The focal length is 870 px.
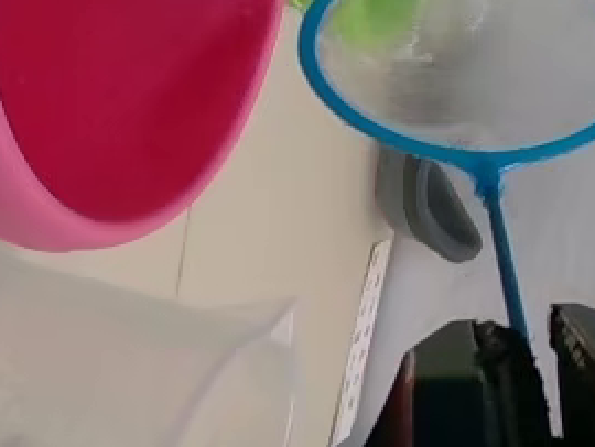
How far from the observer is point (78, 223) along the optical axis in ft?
0.609

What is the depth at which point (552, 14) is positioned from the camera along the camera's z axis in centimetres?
18.6

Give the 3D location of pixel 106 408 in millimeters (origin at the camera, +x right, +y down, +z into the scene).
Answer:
(-44, 44, 211)

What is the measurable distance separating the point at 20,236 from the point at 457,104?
90 mm

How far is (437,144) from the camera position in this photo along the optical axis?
0.174 metres

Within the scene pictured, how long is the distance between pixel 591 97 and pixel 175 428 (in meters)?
0.117

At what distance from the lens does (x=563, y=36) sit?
0.183 m

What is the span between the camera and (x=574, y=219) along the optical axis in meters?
0.712

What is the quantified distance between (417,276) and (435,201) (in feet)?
0.336

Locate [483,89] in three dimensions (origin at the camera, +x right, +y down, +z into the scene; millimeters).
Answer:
(39, -28, 181)

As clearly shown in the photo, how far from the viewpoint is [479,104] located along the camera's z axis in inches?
7.04

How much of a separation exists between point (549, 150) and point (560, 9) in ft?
0.131

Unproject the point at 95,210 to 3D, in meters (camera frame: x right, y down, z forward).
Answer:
(-0.043, -0.002, 0.201)

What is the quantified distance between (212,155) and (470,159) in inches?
2.96

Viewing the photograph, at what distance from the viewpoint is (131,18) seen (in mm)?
233

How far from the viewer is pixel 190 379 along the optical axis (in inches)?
8.11

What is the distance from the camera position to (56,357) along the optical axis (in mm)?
224
